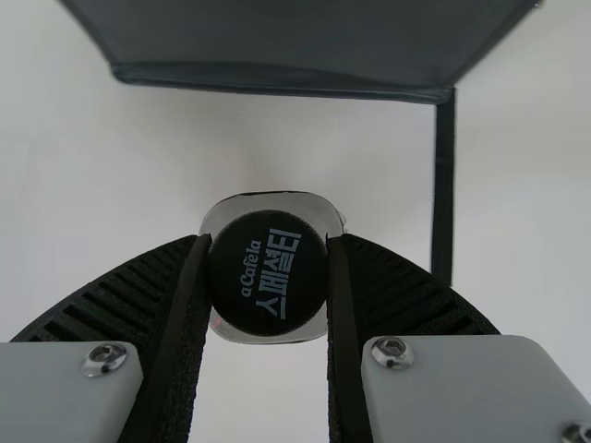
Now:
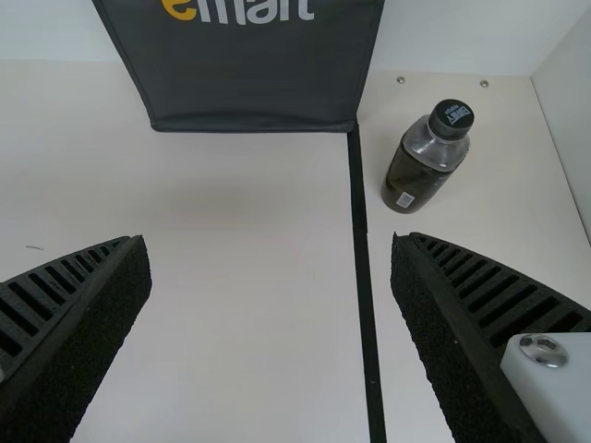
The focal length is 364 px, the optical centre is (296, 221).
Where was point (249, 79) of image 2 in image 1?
[284, 16]
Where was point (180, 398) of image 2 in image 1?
out of view
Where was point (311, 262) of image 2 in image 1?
hidden
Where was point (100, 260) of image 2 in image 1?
on the gripper
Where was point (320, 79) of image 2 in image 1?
[424, 23]
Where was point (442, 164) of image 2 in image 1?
out of view
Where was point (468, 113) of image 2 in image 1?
out of view
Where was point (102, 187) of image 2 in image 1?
[38, 185]
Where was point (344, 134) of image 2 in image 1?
[432, 105]
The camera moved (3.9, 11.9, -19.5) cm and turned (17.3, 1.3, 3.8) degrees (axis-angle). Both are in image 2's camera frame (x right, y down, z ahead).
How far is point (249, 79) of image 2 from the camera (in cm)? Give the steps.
In image 1: (284, 16)
Lens distortion: small
With the camera's turn undone = (284, 16) rotated by (-17.3, -1.3, -3.8) degrees = (269, 144)
Disparity in y = 144 - 79 = 65 px
Pixels from centre = 144 - 221 = -77 px
Depth = (focal length × move down - pixels from centre × move ahead) / disparity = (364 × 11.9 - (-77) × (-19.5)) / 65 = (4331.6 - 1501.5) / 65 = 2830.1 / 65 = 43.5 cm
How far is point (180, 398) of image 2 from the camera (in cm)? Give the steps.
In image 1: out of view, so can't triangulate
Depth by eye ≈ 38.1 cm
